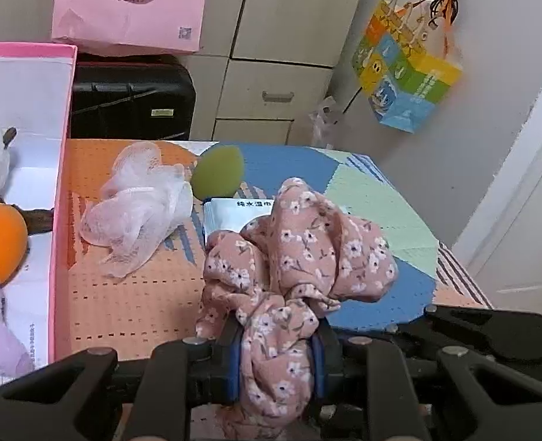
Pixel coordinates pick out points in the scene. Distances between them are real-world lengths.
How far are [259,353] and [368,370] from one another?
39mm

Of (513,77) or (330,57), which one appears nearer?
(513,77)

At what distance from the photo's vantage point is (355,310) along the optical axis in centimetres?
30.5

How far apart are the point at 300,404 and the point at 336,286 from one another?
45mm

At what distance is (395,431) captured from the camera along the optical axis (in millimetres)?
64

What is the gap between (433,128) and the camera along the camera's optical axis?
92.0cm

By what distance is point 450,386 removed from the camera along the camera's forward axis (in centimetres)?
8.2

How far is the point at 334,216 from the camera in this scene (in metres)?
0.15

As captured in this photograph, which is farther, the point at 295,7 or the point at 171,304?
the point at 295,7

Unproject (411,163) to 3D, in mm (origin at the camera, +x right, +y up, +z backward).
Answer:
(331, 135, -995)

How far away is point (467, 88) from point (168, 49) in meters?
0.62

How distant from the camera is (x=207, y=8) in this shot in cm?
96.9

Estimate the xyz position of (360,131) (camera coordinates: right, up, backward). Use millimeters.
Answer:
(248, 246, -1180)

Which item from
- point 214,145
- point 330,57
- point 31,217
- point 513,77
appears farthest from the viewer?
point 330,57

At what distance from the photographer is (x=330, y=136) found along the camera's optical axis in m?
1.26

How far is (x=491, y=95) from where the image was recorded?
76.1 cm

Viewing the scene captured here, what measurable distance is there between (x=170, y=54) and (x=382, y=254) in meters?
0.88

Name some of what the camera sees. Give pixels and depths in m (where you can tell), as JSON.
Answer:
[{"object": "pink box", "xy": [60, 185]}, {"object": "green sponge", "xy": [217, 170], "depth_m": 0.346}, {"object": "orange toy", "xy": [1, 238], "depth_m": 0.219}, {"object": "white mesh puff", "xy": [136, 214]}, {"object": "pink floral scrunchie", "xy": [297, 256], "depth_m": 0.139}]
